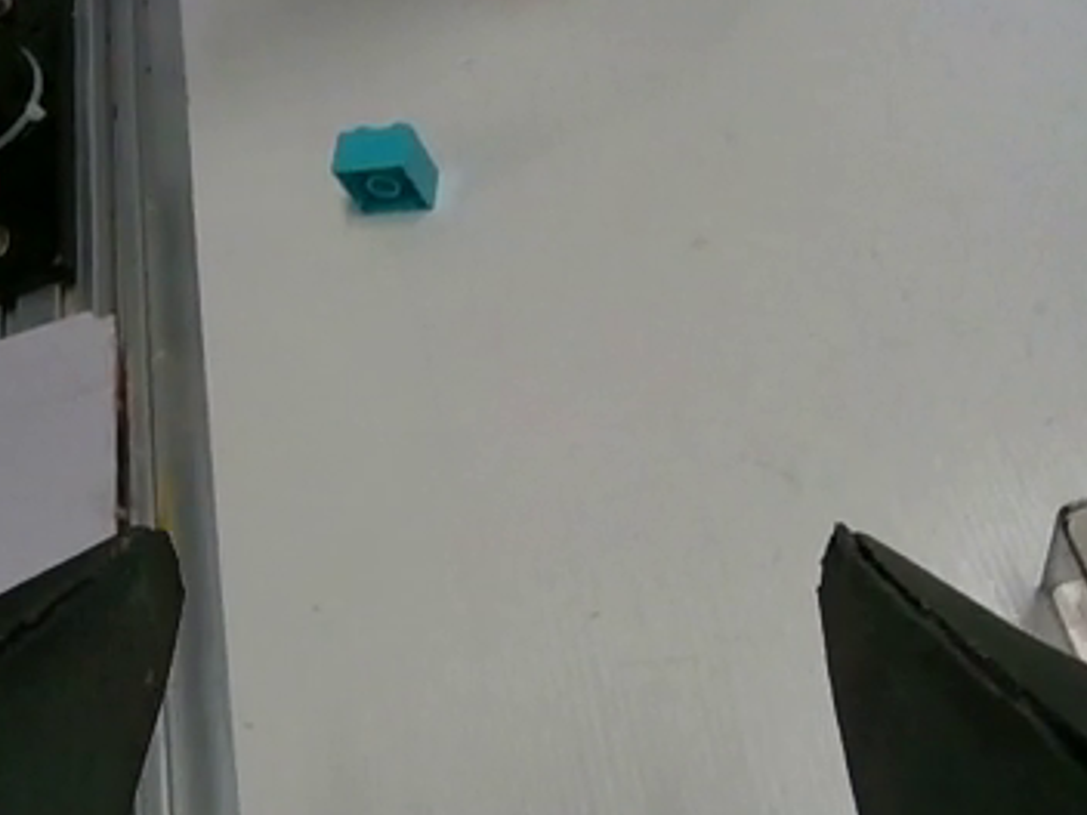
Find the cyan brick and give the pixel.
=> x=384, y=165
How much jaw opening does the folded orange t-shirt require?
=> I can't find the folded orange t-shirt in this picture.
